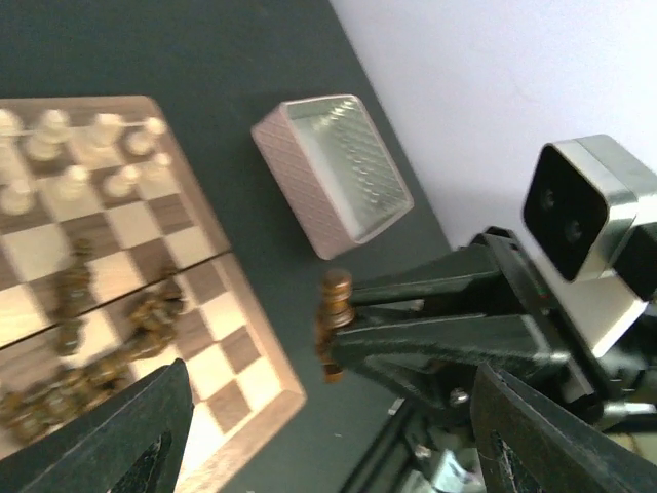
What is the depth separation between point (187, 457) and point (278, 462), the farther of the two? [meters] Just the number.
0.074
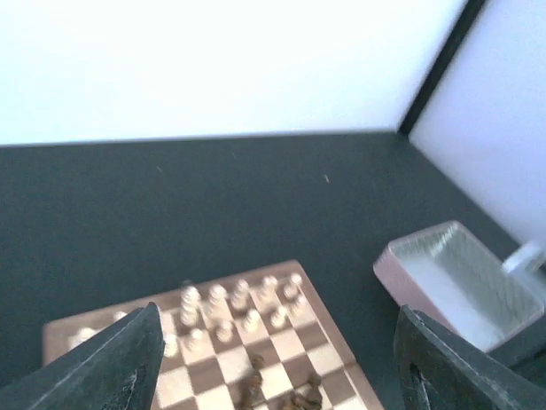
What is the depth separation between point (11, 208) and point (265, 199), the farther of the two? [meters] Just the number.
0.124
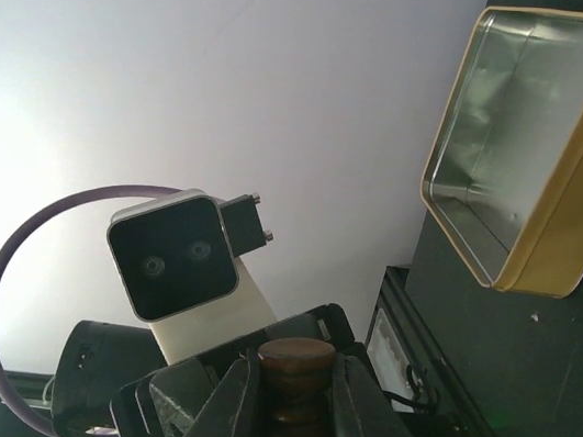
What is the depth separation between point (538, 165) and point (97, 57), the farther of the two? [meters] Just the number.
0.194
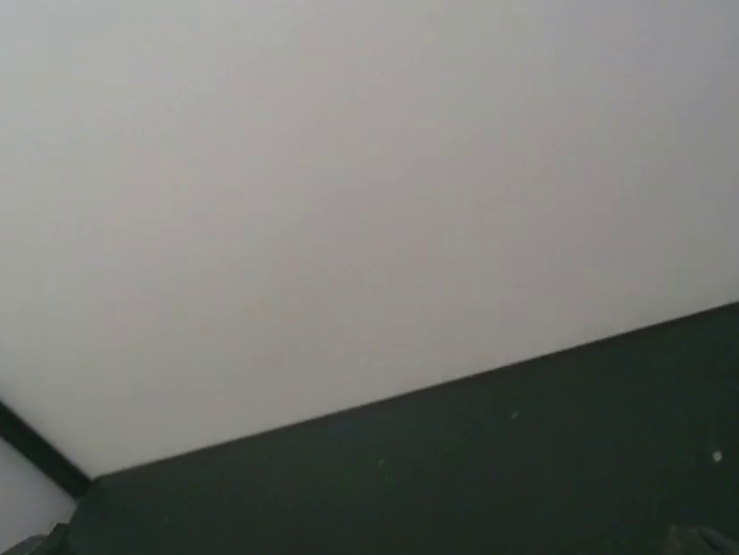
What is the depth separation between point (214, 57) and point (182, 198), the farther of the two? [meters] Just the number.
0.090
